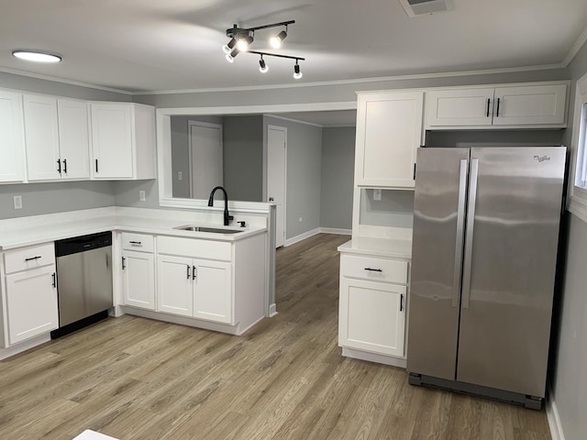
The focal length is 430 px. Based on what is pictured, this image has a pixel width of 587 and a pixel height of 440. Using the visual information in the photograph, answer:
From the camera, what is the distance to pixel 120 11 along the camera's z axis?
2133 mm

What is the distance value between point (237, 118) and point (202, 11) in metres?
4.75

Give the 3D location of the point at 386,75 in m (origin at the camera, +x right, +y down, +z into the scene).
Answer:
(0.77, -1.20, 3.56)

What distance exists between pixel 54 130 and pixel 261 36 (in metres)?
2.38

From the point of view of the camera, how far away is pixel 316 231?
29.5ft

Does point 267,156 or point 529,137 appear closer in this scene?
point 529,137

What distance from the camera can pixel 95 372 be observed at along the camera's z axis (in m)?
3.13

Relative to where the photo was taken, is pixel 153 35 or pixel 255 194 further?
pixel 255 194

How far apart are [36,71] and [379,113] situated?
2920 millimetres

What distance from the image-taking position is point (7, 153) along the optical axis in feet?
11.5

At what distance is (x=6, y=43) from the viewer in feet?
9.11

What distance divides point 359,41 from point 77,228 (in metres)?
2.99

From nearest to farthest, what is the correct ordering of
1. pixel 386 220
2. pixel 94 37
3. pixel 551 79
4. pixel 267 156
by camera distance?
pixel 94 37 < pixel 551 79 < pixel 386 220 < pixel 267 156

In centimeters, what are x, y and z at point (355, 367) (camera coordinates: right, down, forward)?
(48, 113, 331)

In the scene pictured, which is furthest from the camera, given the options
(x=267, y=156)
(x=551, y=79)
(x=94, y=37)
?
(x=267, y=156)

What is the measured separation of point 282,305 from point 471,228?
2457 mm

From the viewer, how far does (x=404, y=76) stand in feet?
11.6

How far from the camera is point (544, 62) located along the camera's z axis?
3035mm

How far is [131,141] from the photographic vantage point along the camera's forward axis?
170 inches

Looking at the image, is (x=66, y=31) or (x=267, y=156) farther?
(x=267, y=156)

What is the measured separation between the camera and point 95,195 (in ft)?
15.3

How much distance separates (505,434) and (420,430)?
0.49 m

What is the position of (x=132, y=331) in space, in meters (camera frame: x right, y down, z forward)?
(-1.47, 1.02, 3.91)
